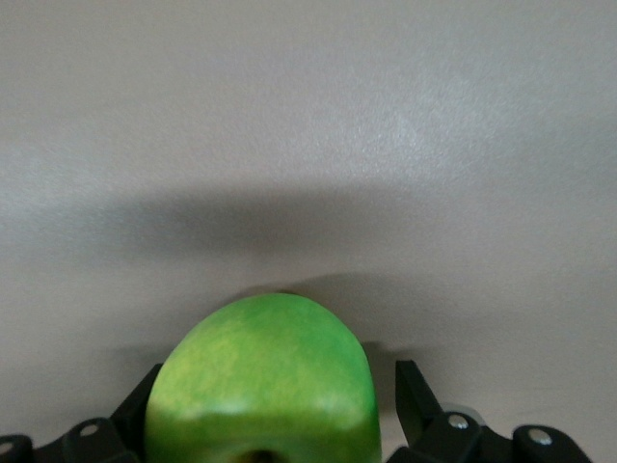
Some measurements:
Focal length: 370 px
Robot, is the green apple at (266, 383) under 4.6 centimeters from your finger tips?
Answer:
no
